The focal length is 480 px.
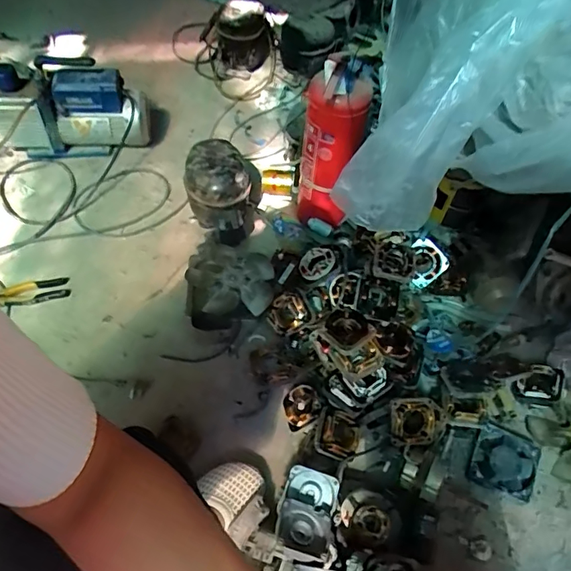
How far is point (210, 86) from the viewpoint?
1.464 metres

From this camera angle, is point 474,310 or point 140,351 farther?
point 474,310

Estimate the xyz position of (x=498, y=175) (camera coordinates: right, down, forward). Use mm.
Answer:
(228, -117, 515)

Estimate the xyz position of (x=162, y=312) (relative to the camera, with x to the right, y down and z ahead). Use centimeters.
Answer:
(-26.2, 5.8, 102.6)

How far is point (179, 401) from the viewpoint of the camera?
3.014 ft

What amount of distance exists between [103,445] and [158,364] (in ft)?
2.153

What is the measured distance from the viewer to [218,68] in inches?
57.46

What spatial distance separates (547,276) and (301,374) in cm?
56.8

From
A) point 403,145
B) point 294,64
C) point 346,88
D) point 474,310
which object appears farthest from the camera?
point 294,64

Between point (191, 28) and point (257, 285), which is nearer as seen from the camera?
point (257, 285)

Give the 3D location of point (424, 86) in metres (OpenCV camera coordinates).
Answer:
(0.158, -0.227, 0.547)

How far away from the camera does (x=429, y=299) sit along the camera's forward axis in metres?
1.062

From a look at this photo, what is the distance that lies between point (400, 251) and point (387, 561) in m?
0.545

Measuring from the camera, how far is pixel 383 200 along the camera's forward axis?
1.914 feet

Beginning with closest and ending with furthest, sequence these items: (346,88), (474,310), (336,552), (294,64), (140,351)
(336,552) → (346,88) → (140,351) → (474,310) → (294,64)

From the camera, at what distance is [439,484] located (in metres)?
0.806

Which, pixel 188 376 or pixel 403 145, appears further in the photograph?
pixel 188 376

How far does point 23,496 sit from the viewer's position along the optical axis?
0.276 meters

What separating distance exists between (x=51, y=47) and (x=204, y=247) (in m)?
0.968

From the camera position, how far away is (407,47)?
690 millimetres

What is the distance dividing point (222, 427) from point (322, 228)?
20.09 inches

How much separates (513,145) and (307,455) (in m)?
0.626

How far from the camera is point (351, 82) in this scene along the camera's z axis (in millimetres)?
857
